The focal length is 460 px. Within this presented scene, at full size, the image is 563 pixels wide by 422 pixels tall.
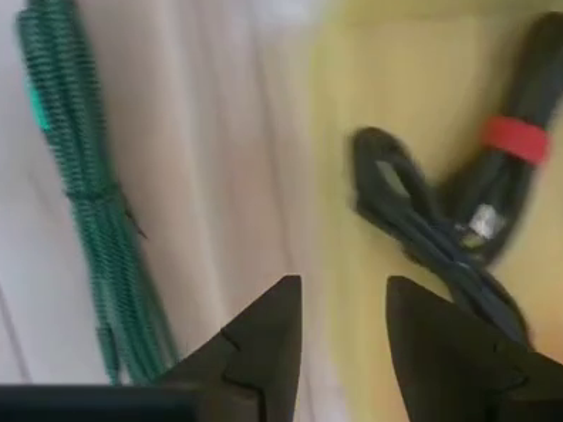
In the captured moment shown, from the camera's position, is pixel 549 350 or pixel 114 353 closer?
pixel 114 353

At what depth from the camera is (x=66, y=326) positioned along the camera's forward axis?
20.4 cm

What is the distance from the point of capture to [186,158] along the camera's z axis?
0.196 m

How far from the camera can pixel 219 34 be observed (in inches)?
7.36

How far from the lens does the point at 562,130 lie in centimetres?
22.3

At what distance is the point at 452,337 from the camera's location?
0.073 m

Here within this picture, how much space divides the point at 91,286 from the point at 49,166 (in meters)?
0.051

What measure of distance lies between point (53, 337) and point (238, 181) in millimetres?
106

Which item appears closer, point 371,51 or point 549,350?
point 371,51

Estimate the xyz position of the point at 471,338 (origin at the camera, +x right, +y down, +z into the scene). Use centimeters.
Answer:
(3.0, 2.0, 7.2)

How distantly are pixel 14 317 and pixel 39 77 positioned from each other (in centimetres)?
10.2

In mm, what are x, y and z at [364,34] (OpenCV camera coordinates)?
(36, -75, 196)

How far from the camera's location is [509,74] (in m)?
0.211

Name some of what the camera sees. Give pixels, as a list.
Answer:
- red tie [516, 138]
- cord [78, 198]

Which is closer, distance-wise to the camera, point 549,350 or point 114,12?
point 114,12

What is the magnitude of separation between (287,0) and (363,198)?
0.288 feet

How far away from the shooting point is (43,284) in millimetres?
198

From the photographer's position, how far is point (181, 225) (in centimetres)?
20.3
